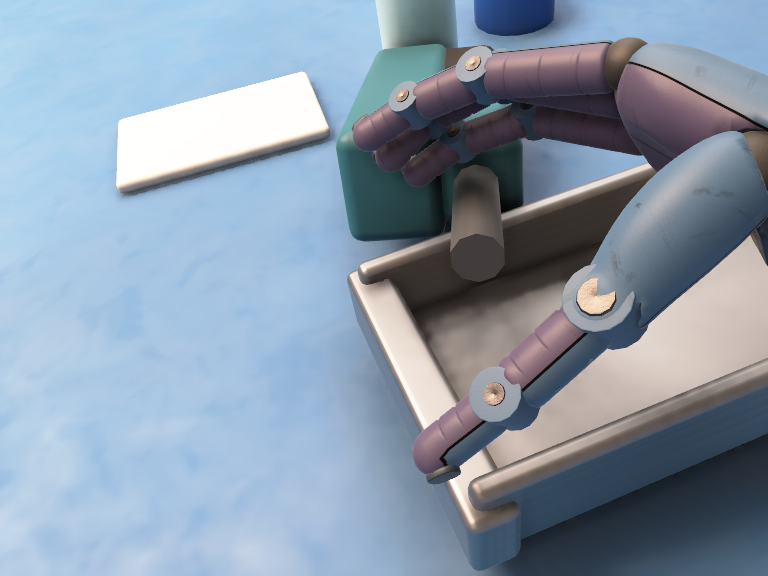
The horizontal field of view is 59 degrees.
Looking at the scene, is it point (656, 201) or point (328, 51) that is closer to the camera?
point (656, 201)

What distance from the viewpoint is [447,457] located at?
204 millimetres

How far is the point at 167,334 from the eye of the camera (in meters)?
0.384

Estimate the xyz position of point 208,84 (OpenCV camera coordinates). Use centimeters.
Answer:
(-15.5, -17.9, 59.6)

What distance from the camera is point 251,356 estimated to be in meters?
0.364

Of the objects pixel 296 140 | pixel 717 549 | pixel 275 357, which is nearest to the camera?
pixel 717 549

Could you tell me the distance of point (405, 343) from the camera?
0.281m

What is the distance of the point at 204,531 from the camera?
0.970 ft

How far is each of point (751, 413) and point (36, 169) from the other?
1.703 ft

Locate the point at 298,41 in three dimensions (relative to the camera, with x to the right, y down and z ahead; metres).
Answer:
(-0.080, -0.230, 0.631)

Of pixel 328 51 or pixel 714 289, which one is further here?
pixel 328 51

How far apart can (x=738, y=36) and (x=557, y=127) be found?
0.351 m

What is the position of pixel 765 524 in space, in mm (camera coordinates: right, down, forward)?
(149, 92, 264)

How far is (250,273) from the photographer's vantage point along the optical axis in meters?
0.411

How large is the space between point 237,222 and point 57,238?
0.422 ft

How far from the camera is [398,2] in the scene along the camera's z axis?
44.9 centimetres

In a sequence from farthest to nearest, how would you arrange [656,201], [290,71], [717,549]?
1. [290,71]
2. [717,549]
3. [656,201]

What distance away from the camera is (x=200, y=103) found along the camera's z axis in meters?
0.552

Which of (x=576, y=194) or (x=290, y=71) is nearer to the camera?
(x=576, y=194)

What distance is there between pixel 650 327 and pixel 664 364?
21mm

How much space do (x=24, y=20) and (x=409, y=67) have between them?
23.03 inches

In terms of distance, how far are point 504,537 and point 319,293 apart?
19.5cm

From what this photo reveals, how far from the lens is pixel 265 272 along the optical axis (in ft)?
1.345
